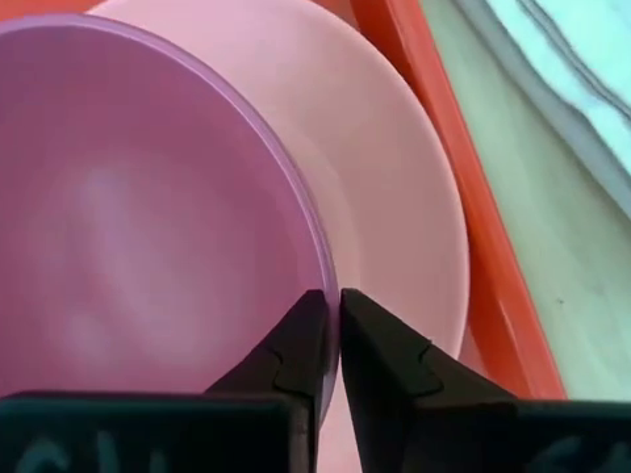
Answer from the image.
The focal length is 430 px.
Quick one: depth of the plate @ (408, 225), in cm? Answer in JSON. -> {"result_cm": 16.1}
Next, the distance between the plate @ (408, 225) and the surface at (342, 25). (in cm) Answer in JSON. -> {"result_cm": 7.8}
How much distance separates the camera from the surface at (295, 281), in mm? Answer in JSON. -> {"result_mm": 118}
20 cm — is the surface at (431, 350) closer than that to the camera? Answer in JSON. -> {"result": true}
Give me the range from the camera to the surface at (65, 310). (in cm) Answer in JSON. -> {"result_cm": 13.9}
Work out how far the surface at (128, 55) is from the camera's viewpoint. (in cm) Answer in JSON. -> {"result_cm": 10.2}
